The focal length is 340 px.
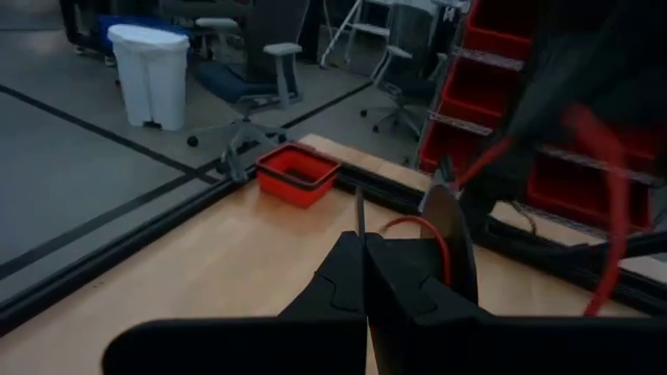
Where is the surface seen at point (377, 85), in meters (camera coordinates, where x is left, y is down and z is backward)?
(-0.358, -0.889, -2.867)

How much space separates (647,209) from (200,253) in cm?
196.8

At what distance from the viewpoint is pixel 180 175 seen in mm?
1916

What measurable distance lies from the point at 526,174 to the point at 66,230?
68.01 inches

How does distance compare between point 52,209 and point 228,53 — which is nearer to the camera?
point 52,209

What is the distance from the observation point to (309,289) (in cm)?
6.9

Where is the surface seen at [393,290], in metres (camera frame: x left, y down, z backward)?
(-0.012, 0.021, -0.070)

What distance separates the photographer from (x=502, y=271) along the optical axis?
0.504 metres

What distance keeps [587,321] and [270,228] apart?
475 millimetres

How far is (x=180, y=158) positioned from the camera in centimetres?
206.6

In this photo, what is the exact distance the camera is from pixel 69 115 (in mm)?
2264

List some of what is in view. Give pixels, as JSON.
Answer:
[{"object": "thin dark stem", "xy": [360, 214]}]

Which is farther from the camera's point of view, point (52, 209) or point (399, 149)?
point (399, 149)

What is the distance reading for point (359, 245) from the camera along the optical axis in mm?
93

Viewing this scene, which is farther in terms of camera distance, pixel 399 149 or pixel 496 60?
pixel 399 149

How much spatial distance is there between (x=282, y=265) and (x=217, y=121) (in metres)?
2.408

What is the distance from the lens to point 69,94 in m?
2.535

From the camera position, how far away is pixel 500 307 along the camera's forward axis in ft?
1.447
